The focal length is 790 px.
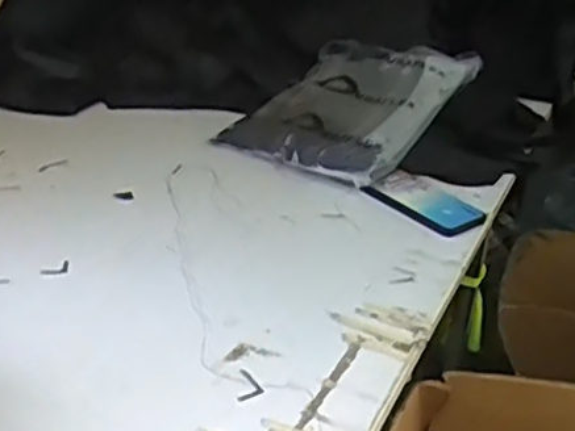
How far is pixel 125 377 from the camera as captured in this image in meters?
0.68

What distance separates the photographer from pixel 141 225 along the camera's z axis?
2.969 ft

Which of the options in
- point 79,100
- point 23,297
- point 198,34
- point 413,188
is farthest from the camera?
point 198,34

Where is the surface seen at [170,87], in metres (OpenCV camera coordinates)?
(-0.181, -0.199, 1.230)

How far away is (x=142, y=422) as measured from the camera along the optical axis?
636 millimetres

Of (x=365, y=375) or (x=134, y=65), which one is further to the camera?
(x=134, y=65)

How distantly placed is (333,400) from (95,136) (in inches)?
23.34

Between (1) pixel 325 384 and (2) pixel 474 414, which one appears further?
(2) pixel 474 414

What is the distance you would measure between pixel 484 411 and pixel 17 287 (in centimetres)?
60.6

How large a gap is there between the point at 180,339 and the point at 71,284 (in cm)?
14.4

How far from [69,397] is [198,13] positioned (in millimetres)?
858

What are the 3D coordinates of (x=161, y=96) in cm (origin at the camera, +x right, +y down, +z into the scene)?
(-19.6, -18.5, 123.3)

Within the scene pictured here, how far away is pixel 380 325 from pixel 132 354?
9.41 inches

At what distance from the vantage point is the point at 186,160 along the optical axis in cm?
105.1

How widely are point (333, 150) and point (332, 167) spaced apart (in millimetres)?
32

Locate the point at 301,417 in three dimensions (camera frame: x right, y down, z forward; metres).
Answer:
(0.012, 0.168, 0.656)

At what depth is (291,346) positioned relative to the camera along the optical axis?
0.73 metres

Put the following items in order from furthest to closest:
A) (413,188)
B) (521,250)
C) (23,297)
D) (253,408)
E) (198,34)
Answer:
(521,250), (198,34), (413,188), (23,297), (253,408)

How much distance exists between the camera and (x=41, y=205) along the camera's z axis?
0.93 meters

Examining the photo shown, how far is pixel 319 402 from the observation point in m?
0.67

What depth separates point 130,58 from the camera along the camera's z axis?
48.30 inches

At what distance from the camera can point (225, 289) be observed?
803 millimetres

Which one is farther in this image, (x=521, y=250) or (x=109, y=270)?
(x=521, y=250)
